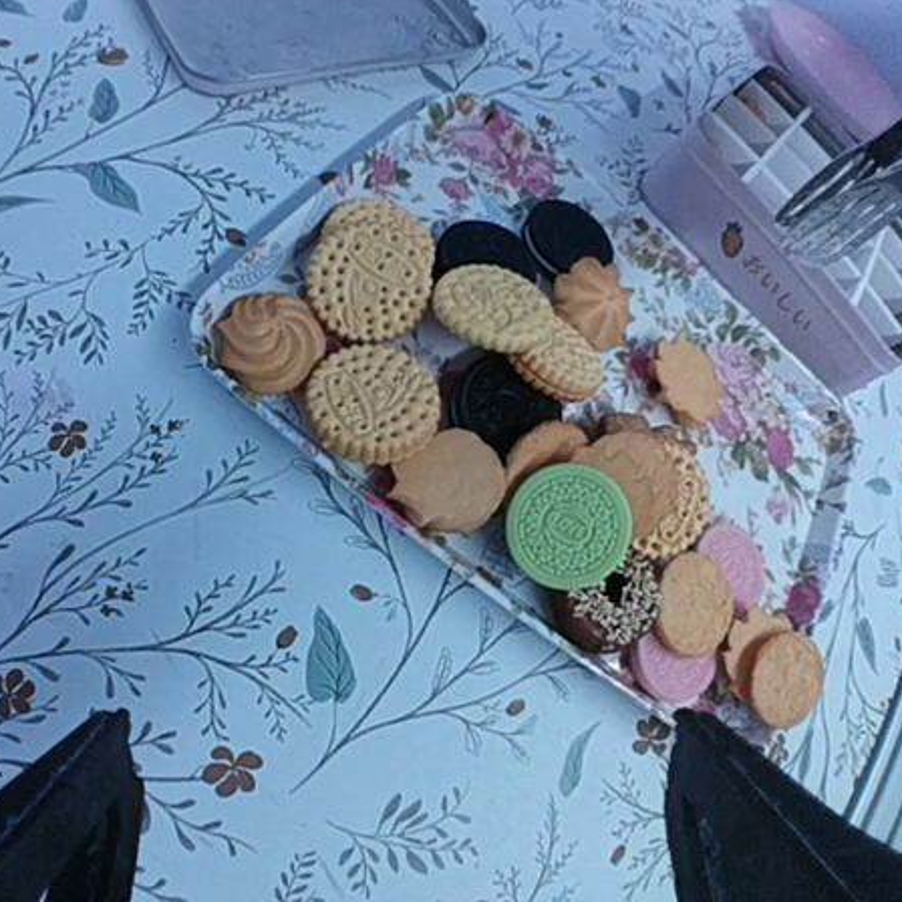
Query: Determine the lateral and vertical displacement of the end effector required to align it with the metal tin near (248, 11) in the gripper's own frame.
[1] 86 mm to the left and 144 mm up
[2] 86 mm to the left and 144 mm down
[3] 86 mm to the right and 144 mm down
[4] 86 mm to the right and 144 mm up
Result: 1
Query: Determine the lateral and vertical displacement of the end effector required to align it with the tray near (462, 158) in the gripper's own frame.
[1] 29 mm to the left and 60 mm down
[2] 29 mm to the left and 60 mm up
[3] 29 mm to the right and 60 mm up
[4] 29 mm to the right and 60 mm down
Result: 3
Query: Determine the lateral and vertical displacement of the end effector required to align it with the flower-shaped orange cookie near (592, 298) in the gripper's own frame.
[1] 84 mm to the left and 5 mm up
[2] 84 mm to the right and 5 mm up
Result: 2
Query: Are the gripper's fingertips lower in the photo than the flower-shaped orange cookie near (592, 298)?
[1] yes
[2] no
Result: 1
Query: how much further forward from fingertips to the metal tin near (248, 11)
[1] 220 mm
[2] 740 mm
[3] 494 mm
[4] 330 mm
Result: 4
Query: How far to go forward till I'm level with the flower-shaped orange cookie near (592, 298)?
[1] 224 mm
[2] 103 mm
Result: 1
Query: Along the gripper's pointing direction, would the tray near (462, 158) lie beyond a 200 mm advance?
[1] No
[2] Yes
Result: 2
